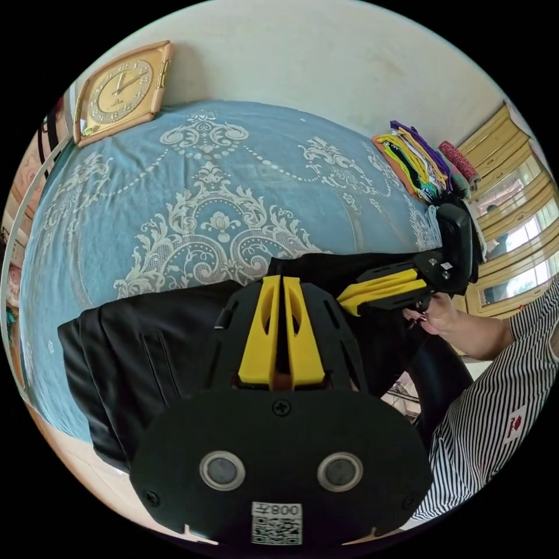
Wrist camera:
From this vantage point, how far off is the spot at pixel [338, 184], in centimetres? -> about 56.9 centimetres
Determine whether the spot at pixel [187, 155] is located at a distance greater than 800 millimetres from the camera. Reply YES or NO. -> NO
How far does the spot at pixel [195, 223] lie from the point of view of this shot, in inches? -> about 14.0 inches
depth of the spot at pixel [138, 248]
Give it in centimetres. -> about 29.3 centimetres
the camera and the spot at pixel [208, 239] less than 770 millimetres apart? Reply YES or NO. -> YES
